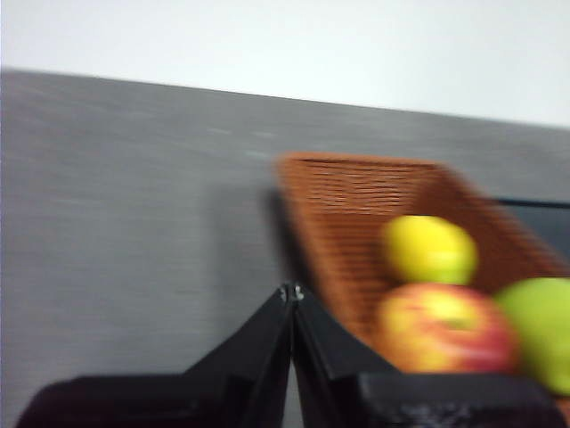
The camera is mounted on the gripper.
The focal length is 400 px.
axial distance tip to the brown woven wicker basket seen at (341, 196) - 0.295 metres.
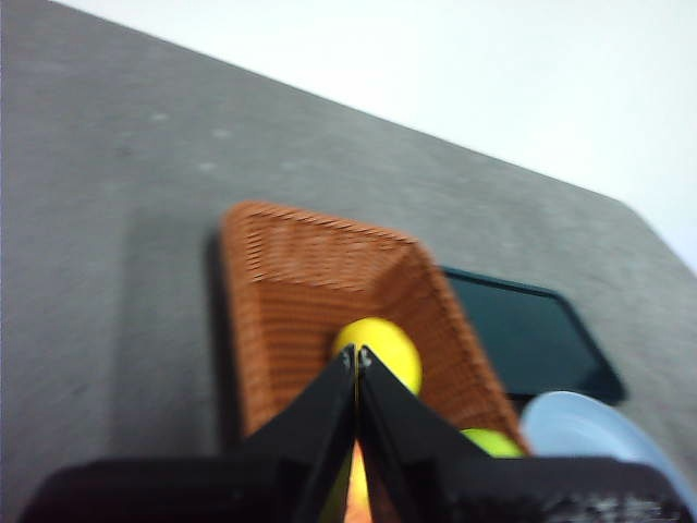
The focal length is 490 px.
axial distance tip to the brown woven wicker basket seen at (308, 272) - 0.294 metres.
